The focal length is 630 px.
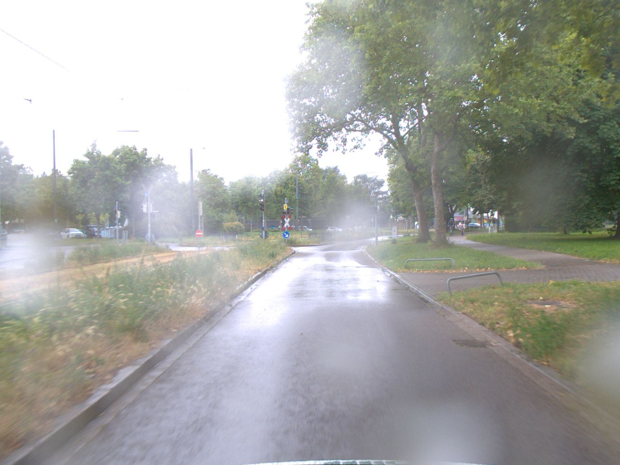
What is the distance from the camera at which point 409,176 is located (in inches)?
1587

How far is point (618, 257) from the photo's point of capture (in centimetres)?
2121

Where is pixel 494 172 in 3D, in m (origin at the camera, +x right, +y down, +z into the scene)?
(12.26, -3.79, 41.00)

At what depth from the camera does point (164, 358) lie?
740 centimetres

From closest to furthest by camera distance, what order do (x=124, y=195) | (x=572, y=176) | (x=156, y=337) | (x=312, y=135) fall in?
(x=156, y=337) < (x=572, y=176) < (x=312, y=135) < (x=124, y=195)

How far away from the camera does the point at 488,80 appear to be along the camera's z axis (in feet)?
43.5

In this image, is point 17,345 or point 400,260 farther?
point 400,260

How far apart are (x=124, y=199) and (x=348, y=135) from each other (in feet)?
105

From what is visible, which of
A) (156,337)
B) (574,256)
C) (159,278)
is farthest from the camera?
(574,256)

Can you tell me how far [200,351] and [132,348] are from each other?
1.11 m

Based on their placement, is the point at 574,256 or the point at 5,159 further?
the point at 5,159

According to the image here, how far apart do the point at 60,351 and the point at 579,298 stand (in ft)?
30.3

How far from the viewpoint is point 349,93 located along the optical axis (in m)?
37.1

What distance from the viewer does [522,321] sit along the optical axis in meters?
9.47

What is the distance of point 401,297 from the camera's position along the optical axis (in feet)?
45.3

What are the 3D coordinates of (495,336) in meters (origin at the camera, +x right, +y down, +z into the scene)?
(2.66, 1.42, 8.89)

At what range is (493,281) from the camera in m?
14.8

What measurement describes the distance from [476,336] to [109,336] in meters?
5.00

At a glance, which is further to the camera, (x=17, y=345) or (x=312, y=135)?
(x=312, y=135)

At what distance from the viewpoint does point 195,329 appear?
8.94 meters

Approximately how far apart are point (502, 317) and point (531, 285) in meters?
4.69

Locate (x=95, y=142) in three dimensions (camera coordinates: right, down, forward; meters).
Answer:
(-21.64, -8.66, 64.48)

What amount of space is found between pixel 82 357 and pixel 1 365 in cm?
152
